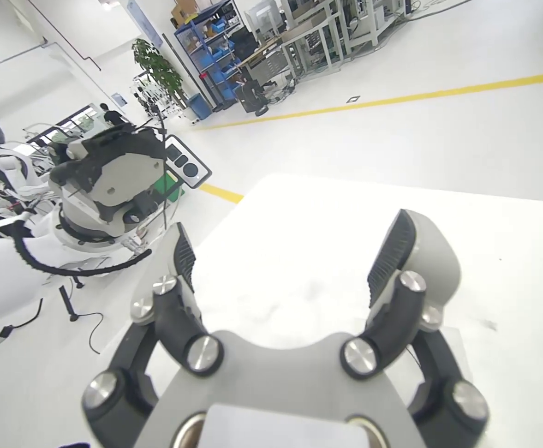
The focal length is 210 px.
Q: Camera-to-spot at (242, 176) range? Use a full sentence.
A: The camera depth at the spot at (242, 176) is 217 centimetres.
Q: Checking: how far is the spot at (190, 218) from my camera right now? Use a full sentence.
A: From where the picture was taken, the spot at (190, 218) is about 209 centimetres away.
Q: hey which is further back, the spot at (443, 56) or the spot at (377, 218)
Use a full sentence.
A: Given the spot at (443, 56) and the spot at (377, 218), the farther one from the lens is the spot at (443, 56).
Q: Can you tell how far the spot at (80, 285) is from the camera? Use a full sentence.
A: The camera is separated from the spot at (80, 285) by 224 centimetres.
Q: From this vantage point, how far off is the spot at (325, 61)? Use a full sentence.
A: In this image, the depth of the spot at (325, 61) is roughly 330 centimetres.
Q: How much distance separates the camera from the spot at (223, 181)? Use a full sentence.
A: The spot at (223, 181) lies at roughly 229 centimetres from the camera.
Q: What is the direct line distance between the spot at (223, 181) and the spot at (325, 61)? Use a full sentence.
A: In the real scene, the spot at (223, 181) and the spot at (325, 61) are separated by 294 centimetres, point to point.
